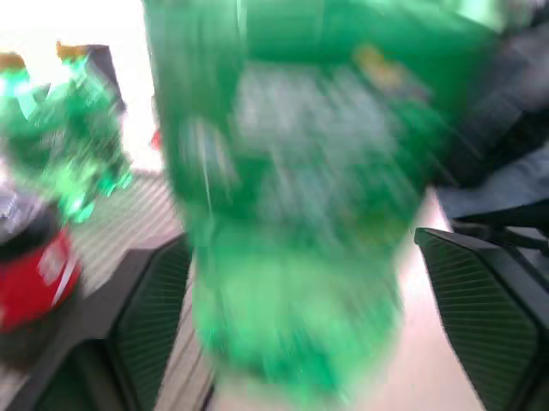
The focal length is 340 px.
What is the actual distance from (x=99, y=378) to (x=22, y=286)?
0.141m

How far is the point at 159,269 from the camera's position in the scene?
0.074 m

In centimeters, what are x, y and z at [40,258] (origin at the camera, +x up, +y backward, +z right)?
(-2.5, -16.5, -11.4)

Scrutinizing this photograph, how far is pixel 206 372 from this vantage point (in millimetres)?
200

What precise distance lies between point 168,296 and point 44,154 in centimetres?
27.9

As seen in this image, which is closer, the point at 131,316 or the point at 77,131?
the point at 131,316

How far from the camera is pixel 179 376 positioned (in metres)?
0.200

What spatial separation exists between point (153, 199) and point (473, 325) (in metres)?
0.341

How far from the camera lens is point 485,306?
7.0cm

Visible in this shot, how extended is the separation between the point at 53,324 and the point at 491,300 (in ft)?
0.684

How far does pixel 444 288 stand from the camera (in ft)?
0.289

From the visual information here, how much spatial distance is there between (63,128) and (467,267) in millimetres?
315

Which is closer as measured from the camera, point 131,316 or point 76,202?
point 131,316

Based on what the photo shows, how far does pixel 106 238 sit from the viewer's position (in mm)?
310

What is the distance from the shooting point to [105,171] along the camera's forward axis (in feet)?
1.178

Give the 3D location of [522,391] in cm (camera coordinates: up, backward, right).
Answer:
(-3.4, -6.1, 4.6)

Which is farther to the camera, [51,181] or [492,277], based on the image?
[51,181]

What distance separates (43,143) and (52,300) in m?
0.163

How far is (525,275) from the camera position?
0.067 metres

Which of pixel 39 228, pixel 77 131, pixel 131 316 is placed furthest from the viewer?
pixel 77 131

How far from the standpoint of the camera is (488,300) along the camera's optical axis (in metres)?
0.069

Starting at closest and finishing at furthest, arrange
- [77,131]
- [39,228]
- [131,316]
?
[131,316] < [39,228] < [77,131]

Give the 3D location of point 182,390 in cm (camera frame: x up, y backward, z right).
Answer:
(-10.5, -19.3, -5.2)
